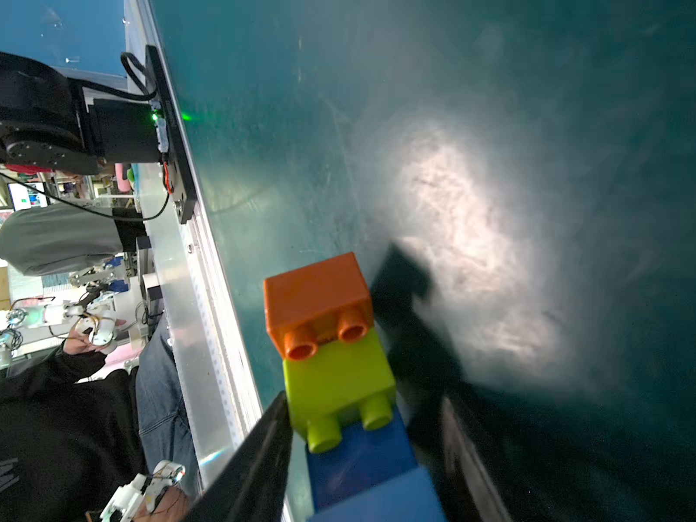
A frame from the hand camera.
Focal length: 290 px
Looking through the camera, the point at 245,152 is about 18.9 centimeters away.
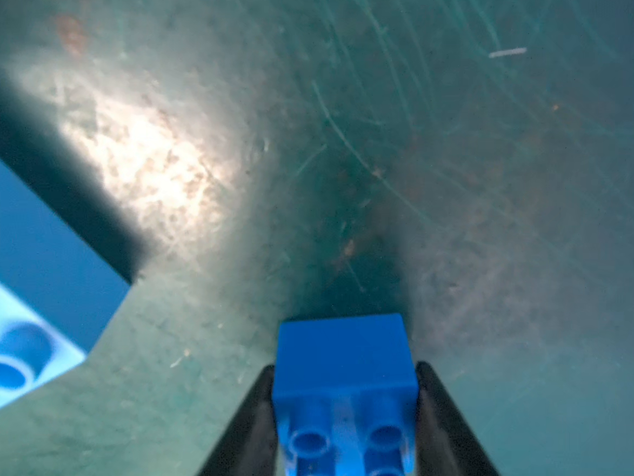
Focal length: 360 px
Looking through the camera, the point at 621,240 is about 9.1 centimeters away.
